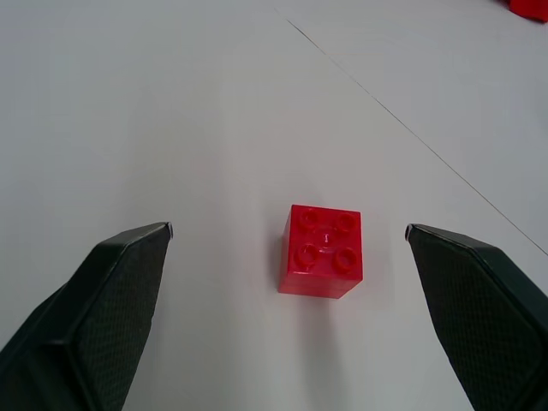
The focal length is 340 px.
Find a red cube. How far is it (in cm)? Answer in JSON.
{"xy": [322, 261], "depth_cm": 13.1}
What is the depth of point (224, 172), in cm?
18.7
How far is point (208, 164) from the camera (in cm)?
18.9
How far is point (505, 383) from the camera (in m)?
0.061
